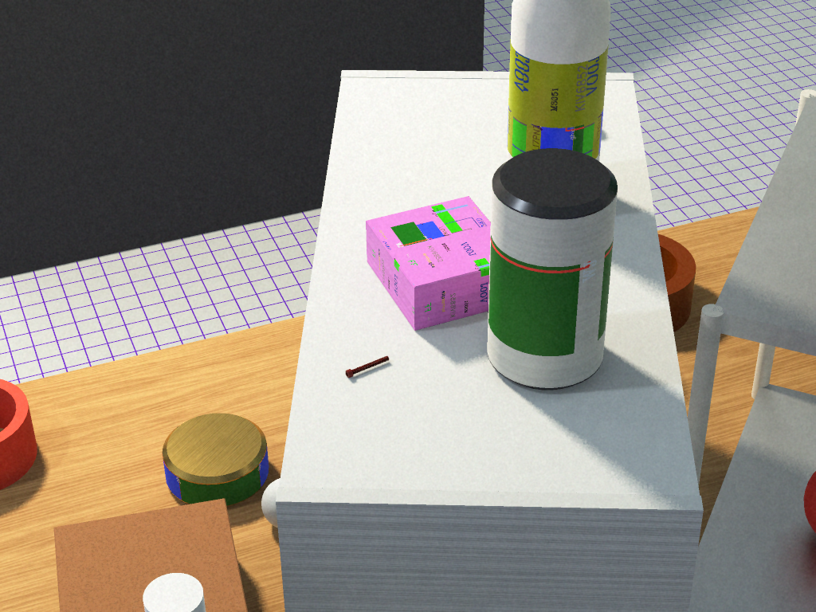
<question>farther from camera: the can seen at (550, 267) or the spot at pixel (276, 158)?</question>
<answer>The spot at pixel (276, 158).</answer>
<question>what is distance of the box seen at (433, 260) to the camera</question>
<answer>36 in.</answer>
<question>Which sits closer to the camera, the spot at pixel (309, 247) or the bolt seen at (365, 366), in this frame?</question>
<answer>The bolt seen at (365, 366).</answer>
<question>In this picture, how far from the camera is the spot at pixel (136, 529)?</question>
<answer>45 in.</answer>
